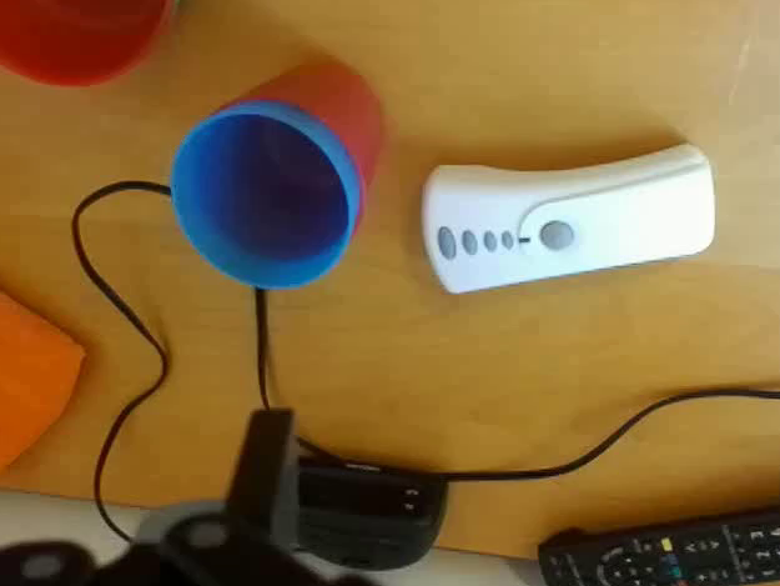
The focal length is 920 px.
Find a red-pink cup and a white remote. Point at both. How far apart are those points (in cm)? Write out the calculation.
Red-pink cup: pixel (353, 115), depth ≈ 39.0 cm
White remote: pixel (573, 220), depth ≈ 40.8 cm
Gap in the image plane ≈ 10.6 cm
Depth gap = 40.8 − 39.0 = 1.8 cm
Total distance = √(gap in the image plane² + depth gap²) = √(10.6² + 1.8²) = 10.8 cm
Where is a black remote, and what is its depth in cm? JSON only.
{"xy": [677, 559], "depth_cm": 51.4}
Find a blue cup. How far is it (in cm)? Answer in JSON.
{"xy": [267, 194], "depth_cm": 42.7}
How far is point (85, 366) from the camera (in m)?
0.57
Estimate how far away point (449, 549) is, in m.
0.59
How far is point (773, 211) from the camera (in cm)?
42.1
